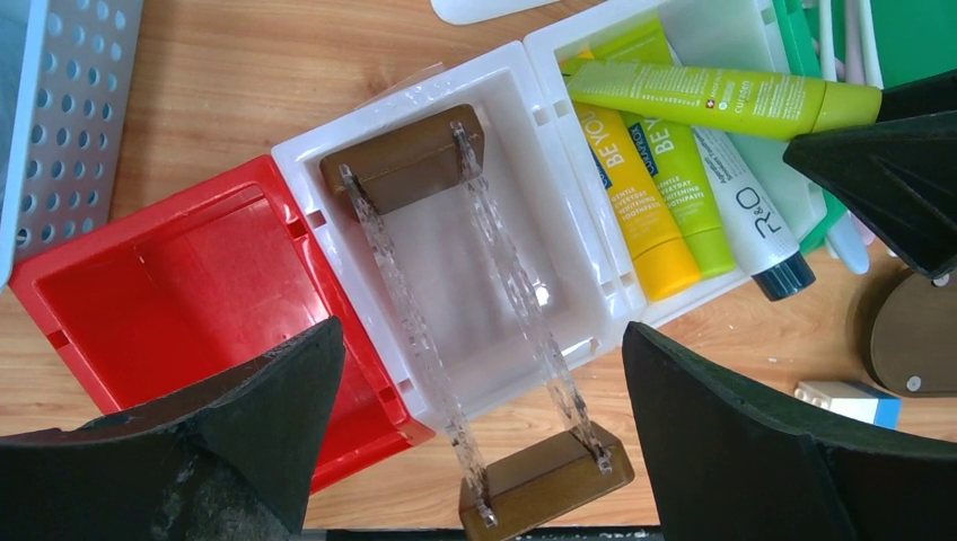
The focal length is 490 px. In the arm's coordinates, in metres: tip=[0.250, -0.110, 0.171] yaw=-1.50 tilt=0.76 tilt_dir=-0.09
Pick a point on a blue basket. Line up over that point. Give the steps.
Blue basket: pixel (68, 38)
Where the gripper would land: (444, 267)
Offset right in the image ≈ -0.159 m
Offset up in the image ≈ 0.105 m
Image right, in the arm's axes = (cos(yaw), sin(yaw)) = (cos(-1.50), sin(-1.50)) = (0.071, -0.997)
Image up, in the arm's axes = (-sin(yaw), cos(yaw)) = (0.997, 0.071)
Move = offset right · image right + offset up · image up = -0.159 · (0.071, -0.997) + 0.105 · (0.997, 0.071) = (0.093, 0.166) m
Target = tip + move = (0.250, -0.110) + (0.093, 0.166) = (0.343, 0.056) m
Length of the move = √(0.093² + 0.166²) = 0.190 m
Lined up before moving (within 0.02 m)? 0.190 ≥ 0.02, so no
